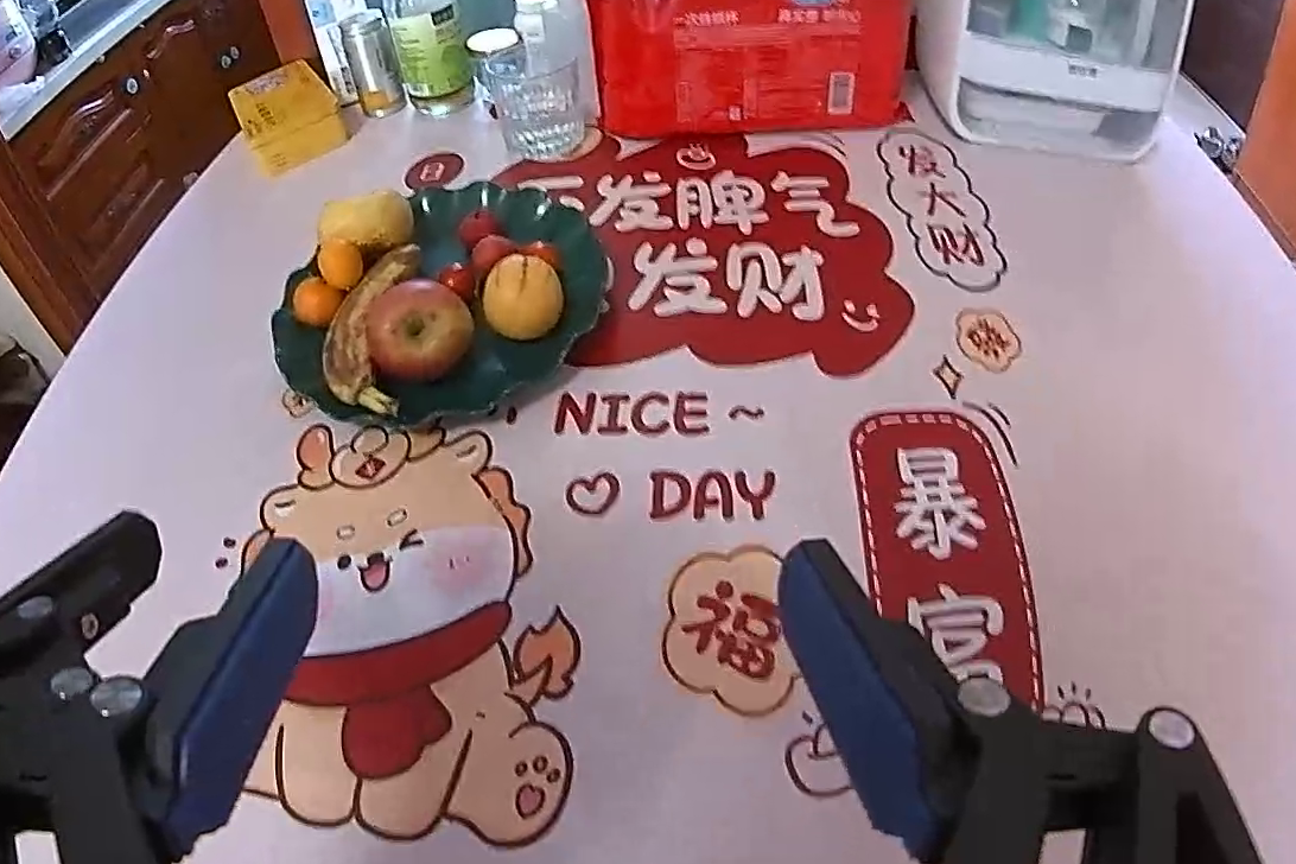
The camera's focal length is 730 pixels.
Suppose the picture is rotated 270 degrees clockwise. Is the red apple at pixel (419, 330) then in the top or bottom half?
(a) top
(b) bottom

(b) bottom

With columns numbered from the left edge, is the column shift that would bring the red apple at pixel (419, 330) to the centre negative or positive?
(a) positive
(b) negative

(a) positive

